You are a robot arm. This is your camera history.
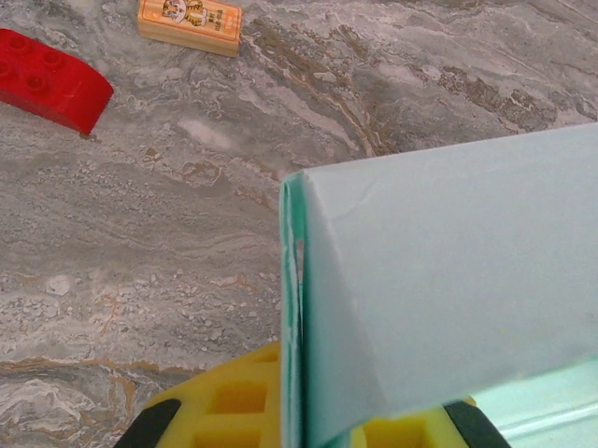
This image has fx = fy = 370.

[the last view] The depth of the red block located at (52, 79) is 18.7 centimeters.
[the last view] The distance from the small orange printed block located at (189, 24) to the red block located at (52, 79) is 8.5 centimeters.
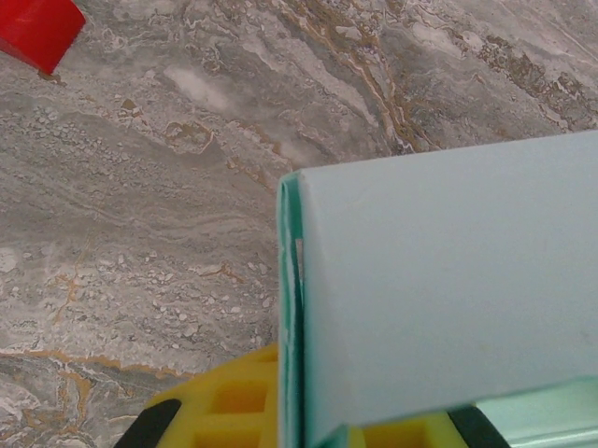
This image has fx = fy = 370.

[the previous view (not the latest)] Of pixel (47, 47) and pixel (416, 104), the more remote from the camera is pixel (416, 104).
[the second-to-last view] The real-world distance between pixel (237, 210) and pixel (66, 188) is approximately 9.2 centimeters.
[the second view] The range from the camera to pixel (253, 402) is 7.0 centimeters.
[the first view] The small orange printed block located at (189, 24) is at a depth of 22.3 centimeters.
